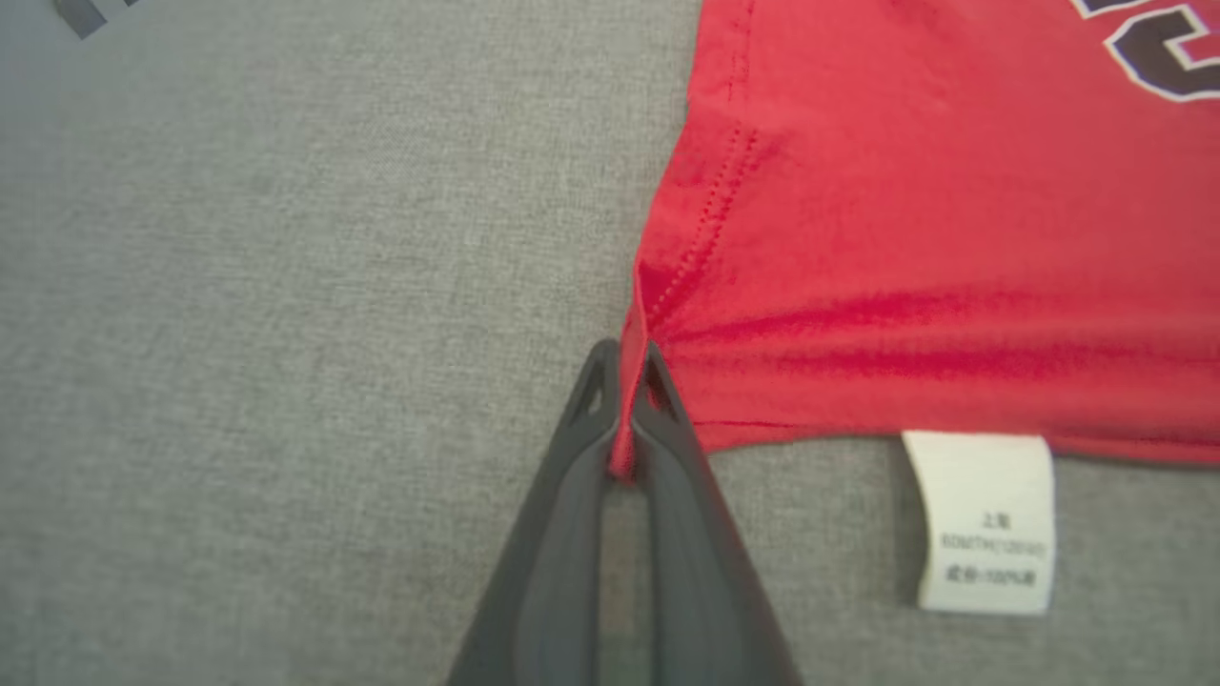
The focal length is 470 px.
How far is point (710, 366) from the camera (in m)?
0.10
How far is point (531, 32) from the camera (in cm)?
15.9
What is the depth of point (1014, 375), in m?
0.10
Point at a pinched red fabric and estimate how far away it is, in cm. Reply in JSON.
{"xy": [623, 418], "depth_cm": 8.4}
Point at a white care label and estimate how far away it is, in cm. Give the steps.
Pixel: (983, 518)
Opposite edges: (979, 433), (979, 614)
Span in pixels = 614 - 433 = 181 px
True span ≈ 3.4 cm
Distance from the camera = focal length * true span / span in pixels = 470 * 3.4 / 181 = 8.8 cm
